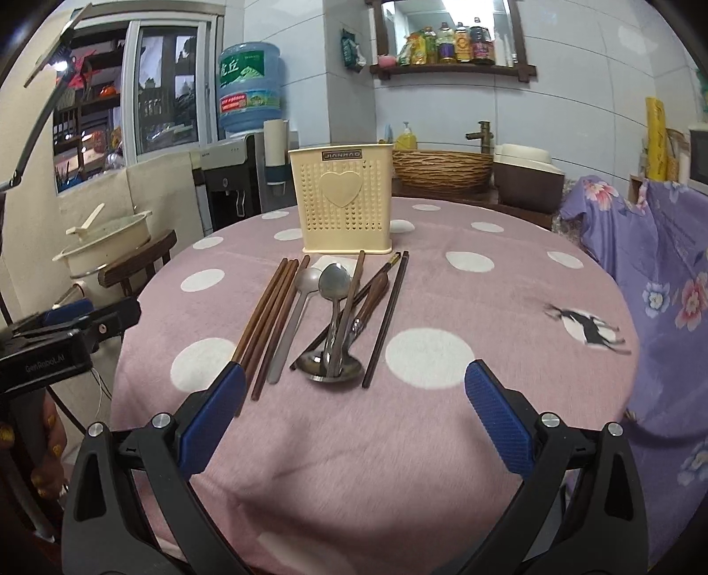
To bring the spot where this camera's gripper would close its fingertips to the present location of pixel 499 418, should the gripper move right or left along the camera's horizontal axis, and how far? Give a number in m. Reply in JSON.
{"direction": "right", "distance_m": 0.048}

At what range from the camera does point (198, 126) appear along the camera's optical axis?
0.903 meters

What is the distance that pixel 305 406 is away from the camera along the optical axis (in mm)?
165

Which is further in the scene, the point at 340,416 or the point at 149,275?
the point at 149,275

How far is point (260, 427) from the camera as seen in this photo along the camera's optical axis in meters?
0.149

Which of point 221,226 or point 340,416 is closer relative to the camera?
point 340,416

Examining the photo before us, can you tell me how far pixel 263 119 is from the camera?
858 millimetres

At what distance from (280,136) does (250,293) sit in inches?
28.36

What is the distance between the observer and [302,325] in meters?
0.246

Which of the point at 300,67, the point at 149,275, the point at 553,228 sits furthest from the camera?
the point at 300,67

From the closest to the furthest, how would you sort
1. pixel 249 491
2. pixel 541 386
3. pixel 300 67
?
1. pixel 249 491
2. pixel 541 386
3. pixel 300 67

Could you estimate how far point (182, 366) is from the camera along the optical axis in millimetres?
195

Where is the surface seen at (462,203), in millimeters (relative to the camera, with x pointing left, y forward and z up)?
(-315, 729, 240)

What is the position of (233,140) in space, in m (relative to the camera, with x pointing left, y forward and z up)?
(0.423, 0.789, 0.507)

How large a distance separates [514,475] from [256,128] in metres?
1.144

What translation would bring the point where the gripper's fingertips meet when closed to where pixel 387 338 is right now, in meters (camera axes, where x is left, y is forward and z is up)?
(-0.026, 0.094, -0.008)

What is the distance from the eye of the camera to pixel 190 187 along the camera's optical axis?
0.941m

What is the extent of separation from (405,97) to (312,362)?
131.2cm

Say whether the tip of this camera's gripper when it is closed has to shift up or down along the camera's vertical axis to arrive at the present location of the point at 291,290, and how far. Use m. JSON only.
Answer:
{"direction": "up", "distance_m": 0.031}

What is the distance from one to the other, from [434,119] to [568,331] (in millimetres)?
1174

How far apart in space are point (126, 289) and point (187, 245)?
2.052 feet

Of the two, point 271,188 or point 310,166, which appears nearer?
point 310,166

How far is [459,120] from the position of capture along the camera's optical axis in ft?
3.247

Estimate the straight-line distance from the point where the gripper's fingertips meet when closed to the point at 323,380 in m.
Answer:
0.048

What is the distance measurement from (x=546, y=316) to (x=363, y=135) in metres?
1.153

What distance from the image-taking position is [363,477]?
0.120m

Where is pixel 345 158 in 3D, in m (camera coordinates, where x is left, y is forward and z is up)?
(0.012, 0.325, 0.164)
